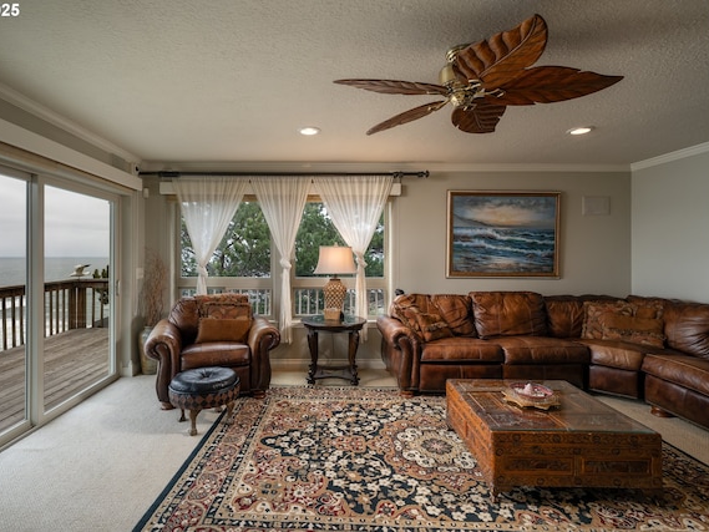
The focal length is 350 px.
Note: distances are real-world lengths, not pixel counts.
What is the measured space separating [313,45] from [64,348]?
340cm

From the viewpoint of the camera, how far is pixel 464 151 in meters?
3.68

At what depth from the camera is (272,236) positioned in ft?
13.8

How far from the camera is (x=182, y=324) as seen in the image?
11.8 feet

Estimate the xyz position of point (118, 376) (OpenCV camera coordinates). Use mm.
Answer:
(-2574, 1215, 3892)

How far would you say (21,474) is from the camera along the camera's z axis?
85.6 inches

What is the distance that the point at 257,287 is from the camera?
4.33 m

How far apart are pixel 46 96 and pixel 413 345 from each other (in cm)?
345

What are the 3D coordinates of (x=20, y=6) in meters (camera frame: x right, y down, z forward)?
(-1.50, -1.16, 1.60)

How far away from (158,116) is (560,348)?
4.08 meters

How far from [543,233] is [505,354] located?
1.72 meters

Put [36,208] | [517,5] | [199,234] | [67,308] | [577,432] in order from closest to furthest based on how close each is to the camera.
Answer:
[517,5]
[577,432]
[36,208]
[67,308]
[199,234]

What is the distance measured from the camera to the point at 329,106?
2589mm

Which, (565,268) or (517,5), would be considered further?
(565,268)

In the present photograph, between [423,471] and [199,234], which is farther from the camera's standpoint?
[199,234]

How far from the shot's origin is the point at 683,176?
363cm

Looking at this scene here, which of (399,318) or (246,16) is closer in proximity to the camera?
(246,16)

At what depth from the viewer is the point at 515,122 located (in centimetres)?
287

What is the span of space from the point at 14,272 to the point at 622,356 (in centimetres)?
506

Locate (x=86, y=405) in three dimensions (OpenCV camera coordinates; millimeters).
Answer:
(-2388, 1247, 3179)

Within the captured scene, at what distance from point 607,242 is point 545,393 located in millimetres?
2986

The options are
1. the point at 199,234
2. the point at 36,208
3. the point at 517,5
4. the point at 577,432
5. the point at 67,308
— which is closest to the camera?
the point at 517,5

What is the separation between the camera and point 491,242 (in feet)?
13.9
